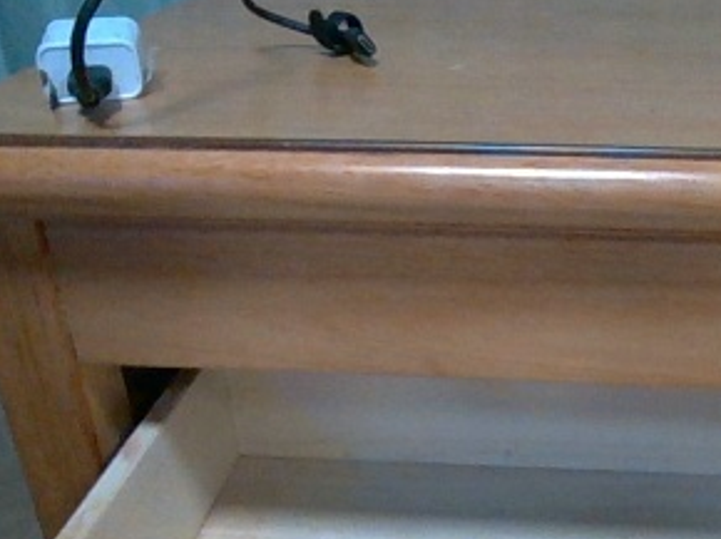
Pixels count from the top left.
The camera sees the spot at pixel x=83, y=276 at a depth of 39 cm.
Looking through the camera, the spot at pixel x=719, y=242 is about 33 cm away.
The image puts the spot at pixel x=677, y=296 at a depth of 34 cm.
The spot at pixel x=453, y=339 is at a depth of 36 cm.
